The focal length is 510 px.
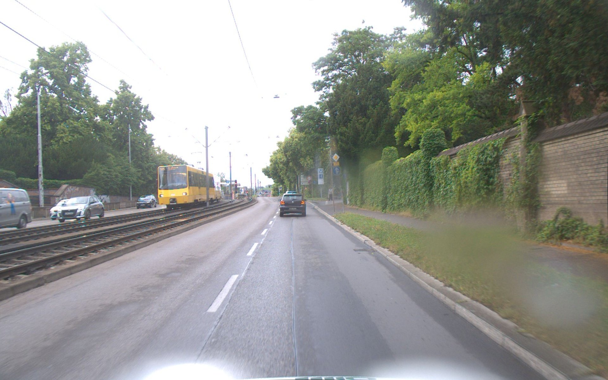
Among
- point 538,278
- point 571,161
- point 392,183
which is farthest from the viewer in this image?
point 392,183

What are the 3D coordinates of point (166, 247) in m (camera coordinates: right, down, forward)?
(-4.11, 1.68, 14.77)

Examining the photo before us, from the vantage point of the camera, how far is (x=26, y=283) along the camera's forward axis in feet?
26.5

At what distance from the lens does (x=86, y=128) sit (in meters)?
63.0

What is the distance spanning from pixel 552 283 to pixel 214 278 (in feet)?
18.4

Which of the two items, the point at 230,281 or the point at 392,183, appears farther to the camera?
the point at 392,183

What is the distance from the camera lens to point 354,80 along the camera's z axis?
138 ft

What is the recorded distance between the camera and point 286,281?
903 cm

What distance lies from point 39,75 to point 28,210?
146 feet

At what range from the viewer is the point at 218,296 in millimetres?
7709

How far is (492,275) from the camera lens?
7.72m

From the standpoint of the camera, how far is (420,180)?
22.8 meters

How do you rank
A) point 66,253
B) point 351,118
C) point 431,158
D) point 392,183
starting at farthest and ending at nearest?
point 351,118, point 392,183, point 431,158, point 66,253

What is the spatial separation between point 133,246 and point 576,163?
1102 cm

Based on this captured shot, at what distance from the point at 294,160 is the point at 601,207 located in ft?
226

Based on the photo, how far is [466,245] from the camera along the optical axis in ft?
38.0

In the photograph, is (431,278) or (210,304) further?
(431,278)

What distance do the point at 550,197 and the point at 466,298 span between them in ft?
22.7

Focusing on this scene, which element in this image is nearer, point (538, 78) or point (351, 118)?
point (538, 78)

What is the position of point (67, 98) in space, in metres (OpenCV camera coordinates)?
(-29.53, -10.32, 62.65)

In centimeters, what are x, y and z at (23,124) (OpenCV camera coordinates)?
(-3494, -723, 6249)

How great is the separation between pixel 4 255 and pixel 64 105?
5539cm

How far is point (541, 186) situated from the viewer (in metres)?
13.0
